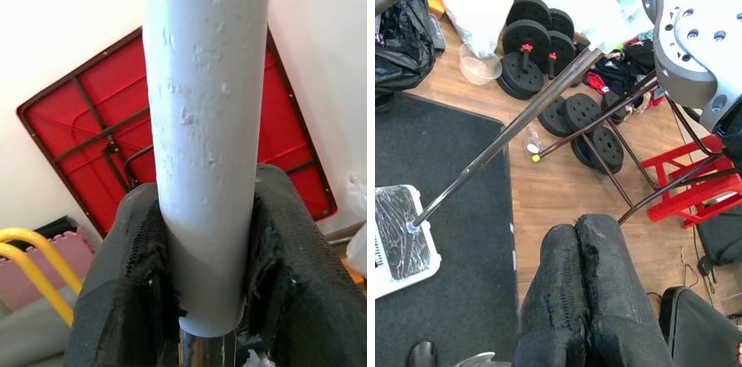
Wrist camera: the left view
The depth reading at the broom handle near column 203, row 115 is 5.9 cm.
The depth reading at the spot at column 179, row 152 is 6.2 cm.
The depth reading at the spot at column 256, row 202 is 7.5 cm.
